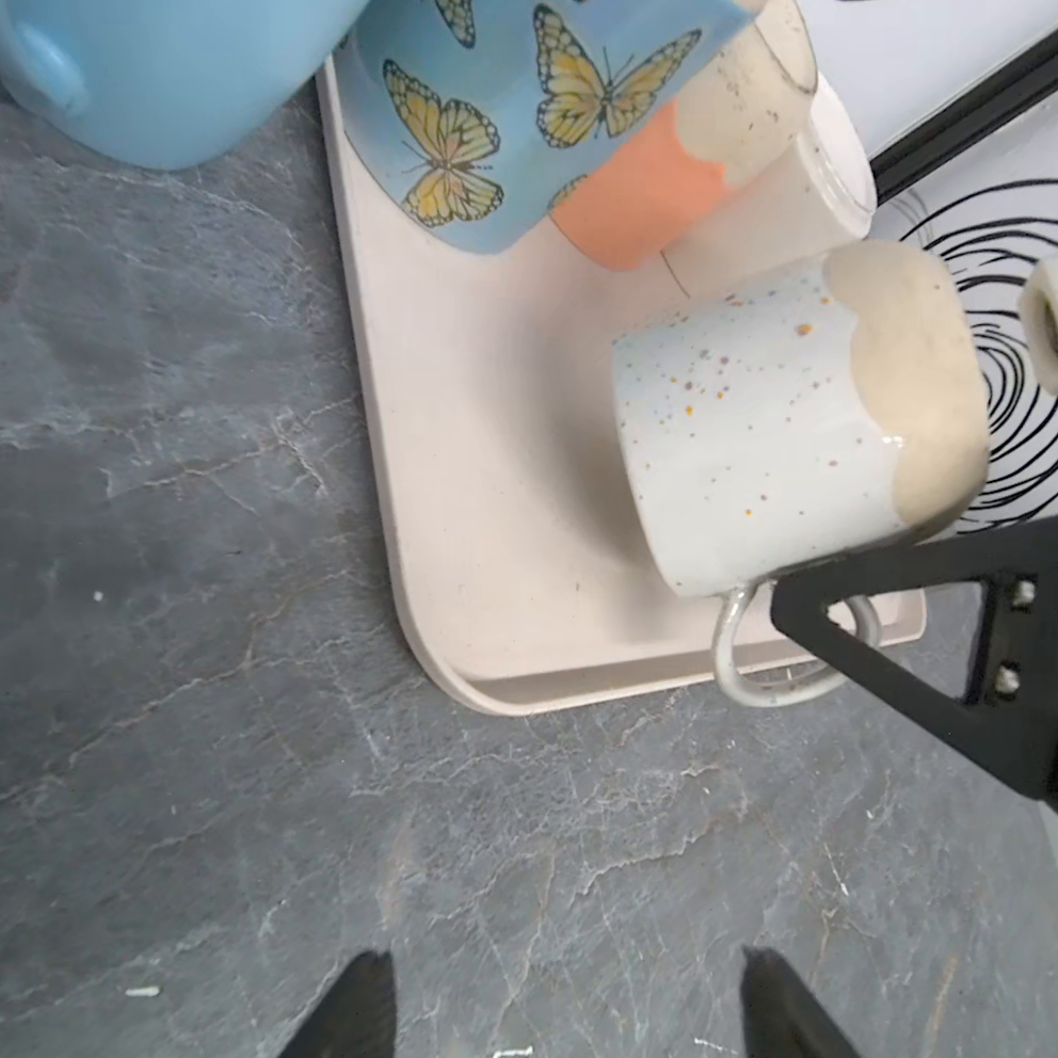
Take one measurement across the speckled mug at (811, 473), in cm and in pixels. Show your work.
True size ≈ 9.2 cm
Edges: (643, 528), (986, 417)
Size in pixels = √((986 - 643)² + (528 - 417)²) = 361 px
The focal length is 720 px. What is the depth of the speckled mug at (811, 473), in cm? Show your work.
Distance from the camera = focal length · true size / size in pixels = 720 · 9.2 / 361 = 18.3 cm
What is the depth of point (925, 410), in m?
0.18
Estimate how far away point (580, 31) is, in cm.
18.4
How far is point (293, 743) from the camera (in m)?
0.17
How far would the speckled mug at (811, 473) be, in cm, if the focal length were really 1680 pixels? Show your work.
Distance from the camera = focal length · true size / size in pixels = 1680 · 9.2 / 361 = 42.8 cm
